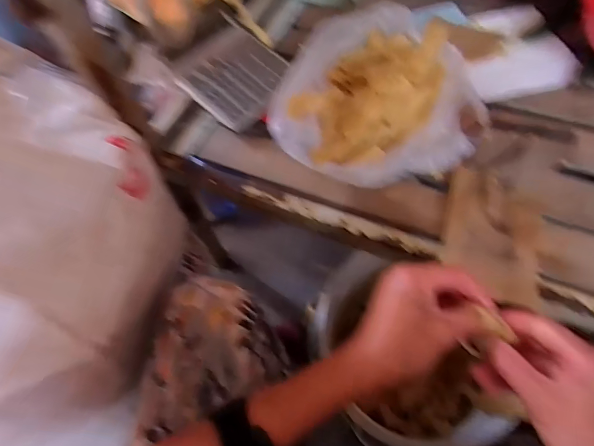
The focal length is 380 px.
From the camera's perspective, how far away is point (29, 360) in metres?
0.20

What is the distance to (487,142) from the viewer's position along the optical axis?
1.236ft

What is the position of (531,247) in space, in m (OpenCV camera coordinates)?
(0.226, 0.024, 0.364)

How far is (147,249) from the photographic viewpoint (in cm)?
29.4

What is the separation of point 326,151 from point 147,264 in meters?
0.22

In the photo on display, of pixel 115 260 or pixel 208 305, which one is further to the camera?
pixel 208 305

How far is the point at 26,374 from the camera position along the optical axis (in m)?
0.21

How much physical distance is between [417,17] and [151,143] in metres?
0.43

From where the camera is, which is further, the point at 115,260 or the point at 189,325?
the point at 189,325

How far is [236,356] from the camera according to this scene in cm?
29.0

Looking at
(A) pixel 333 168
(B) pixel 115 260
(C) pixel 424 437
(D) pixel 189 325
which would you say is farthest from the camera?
(C) pixel 424 437

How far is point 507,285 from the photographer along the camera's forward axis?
1.136 ft

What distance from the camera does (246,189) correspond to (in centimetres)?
44.7

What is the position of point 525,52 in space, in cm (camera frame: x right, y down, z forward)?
(31.5, -23.5, 51.8)

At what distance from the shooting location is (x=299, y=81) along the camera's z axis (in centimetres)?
42.5

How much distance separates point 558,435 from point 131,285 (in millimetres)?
297

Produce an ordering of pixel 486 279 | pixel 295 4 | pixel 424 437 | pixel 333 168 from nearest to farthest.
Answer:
pixel 486 279 < pixel 333 168 < pixel 424 437 < pixel 295 4

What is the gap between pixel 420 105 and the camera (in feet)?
1.33

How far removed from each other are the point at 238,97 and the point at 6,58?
0.24m

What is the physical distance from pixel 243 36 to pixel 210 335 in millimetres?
400

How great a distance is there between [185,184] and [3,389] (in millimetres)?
303

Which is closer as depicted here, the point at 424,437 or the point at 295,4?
the point at 424,437

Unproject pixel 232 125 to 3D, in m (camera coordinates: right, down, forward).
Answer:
(-0.081, -0.122, 0.474)
